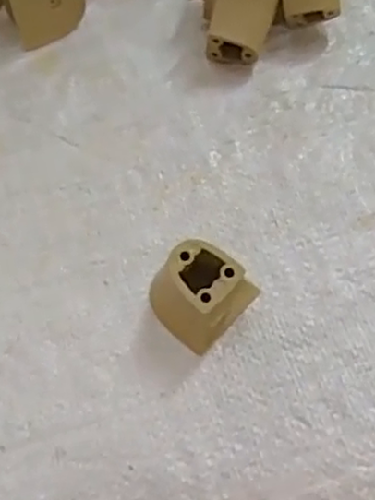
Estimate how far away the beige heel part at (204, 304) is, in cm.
31.6
